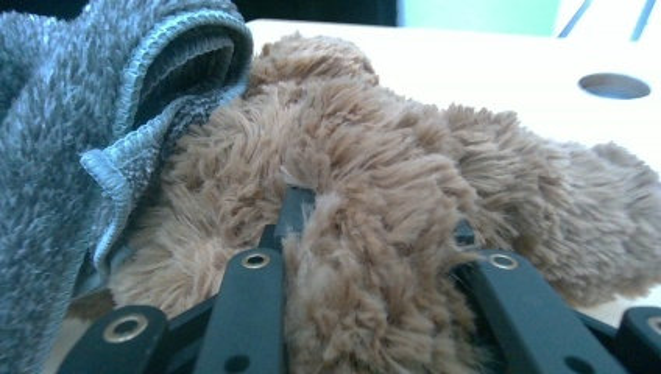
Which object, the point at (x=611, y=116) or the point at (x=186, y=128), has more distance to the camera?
The point at (x=611, y=116).
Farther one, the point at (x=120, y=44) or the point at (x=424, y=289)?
The point at (x=120, y=44).
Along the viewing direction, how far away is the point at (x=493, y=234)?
About 3.7 inches.
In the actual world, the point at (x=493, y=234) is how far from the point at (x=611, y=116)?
About 9.4 inches.
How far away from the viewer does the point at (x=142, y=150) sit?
About 3.9 inches.
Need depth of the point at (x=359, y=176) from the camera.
About 3.4 inches.
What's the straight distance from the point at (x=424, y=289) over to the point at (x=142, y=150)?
About 3.4 inches.
